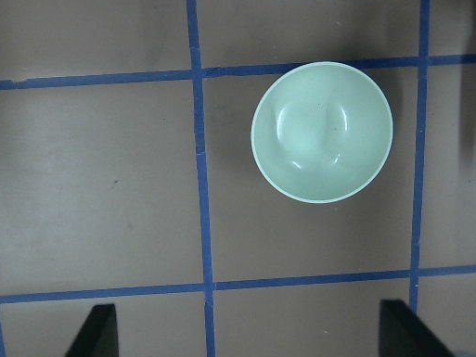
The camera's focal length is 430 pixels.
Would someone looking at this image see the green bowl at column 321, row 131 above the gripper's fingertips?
yes
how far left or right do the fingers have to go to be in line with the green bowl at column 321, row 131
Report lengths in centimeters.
10.3 centimeters to the right
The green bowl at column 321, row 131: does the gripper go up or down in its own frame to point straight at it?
up
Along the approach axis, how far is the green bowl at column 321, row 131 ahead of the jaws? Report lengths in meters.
about 0.306 meters
